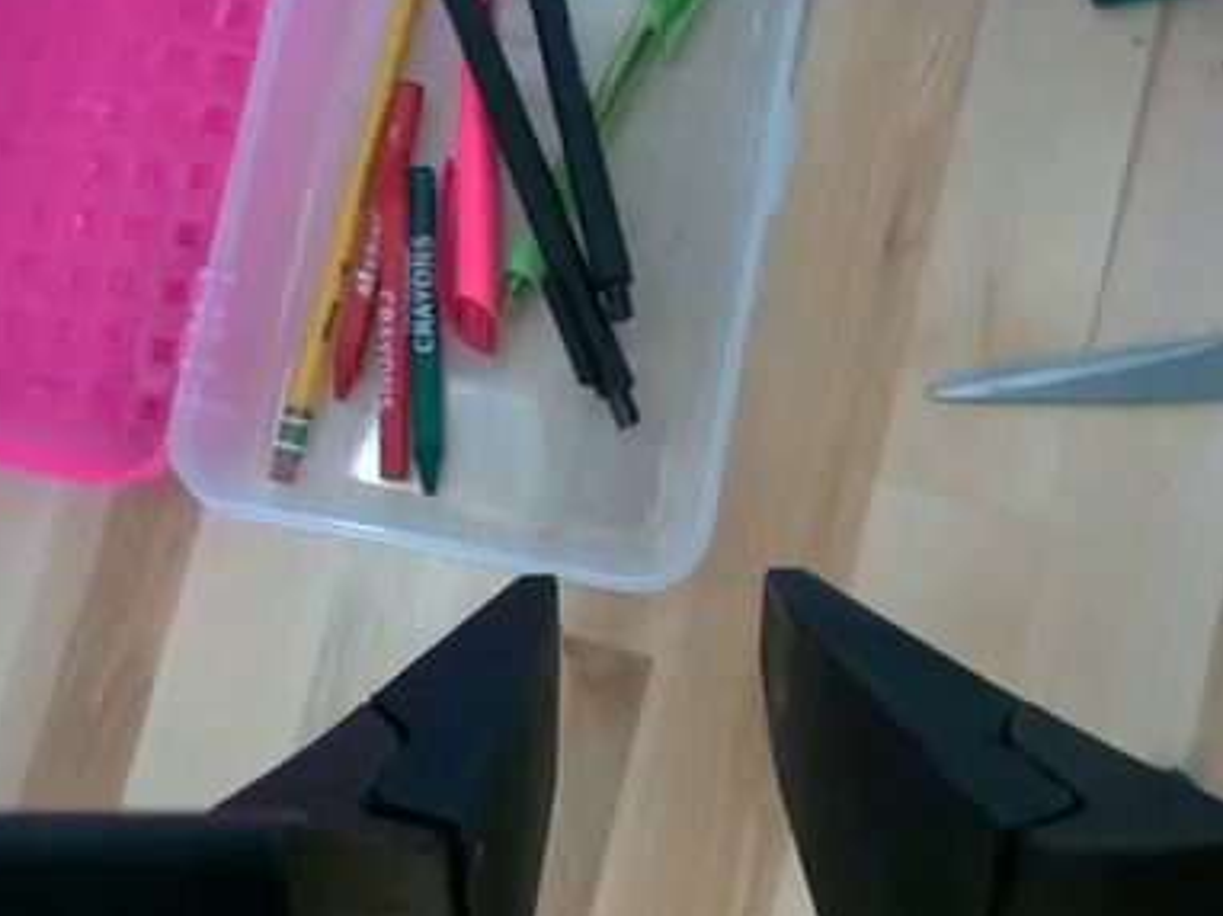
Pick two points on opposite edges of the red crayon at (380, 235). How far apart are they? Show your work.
Actual size ≈ 8.9 cm
Opposite edges: (340, 398), (418, 84)
Size in pixels = √((418 − 340)² + (398 − 84)²) = 324 px
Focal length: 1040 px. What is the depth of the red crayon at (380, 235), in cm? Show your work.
Depth = focal length × actual size / size in pixels = 1040 × 8.9 / 324 = 28.6 cm
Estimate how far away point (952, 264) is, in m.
0.270
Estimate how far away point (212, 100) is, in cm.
29.9
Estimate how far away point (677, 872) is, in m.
0.262
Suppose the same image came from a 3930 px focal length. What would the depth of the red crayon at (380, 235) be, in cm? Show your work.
Depth = focal length × actual size / size in pixels = 3930 × 8.9 / 324 = 108.0 cm
